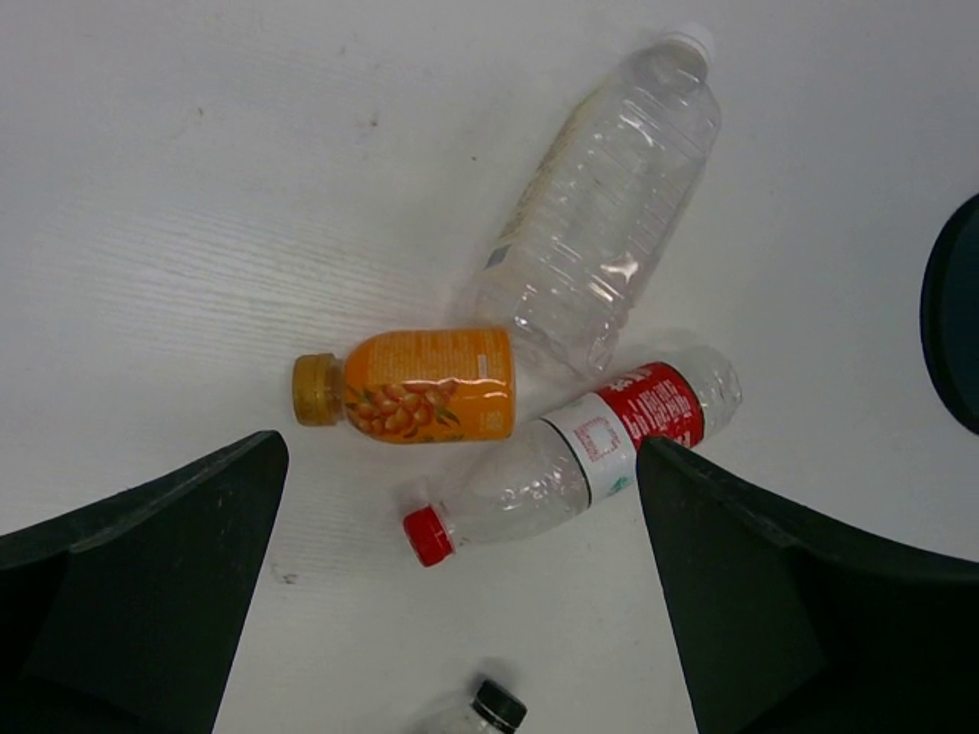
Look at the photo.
Tell me which is wider in reality: the red cap near (426, 534) or the labelled bottle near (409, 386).
Options: the red cap | the labelled bottle
Answer: the labelled bottle
Up or down in the image: which way must the red cap near (426, 534) move to reach the labelled bottle?
Options: down | up
Answer: up
